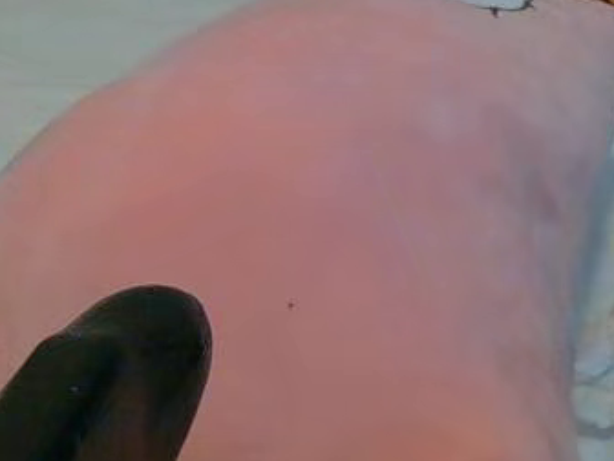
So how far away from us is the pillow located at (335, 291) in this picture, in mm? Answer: 206
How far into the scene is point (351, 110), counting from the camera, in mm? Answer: 254
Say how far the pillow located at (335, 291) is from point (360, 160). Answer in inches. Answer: 2
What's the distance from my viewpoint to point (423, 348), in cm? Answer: 20
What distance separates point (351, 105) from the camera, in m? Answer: 0.26
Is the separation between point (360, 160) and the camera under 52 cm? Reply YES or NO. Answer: YES
